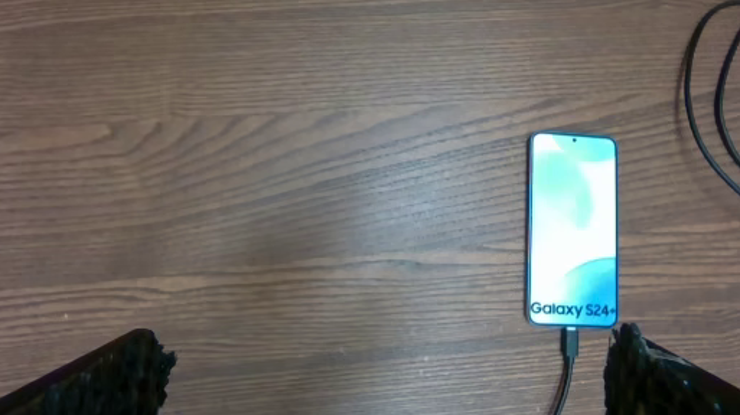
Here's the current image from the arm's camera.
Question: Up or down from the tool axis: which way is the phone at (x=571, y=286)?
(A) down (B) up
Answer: (A)

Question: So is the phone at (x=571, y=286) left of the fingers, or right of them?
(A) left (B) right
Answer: (B)

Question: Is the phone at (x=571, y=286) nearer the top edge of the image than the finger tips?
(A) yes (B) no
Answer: (A)

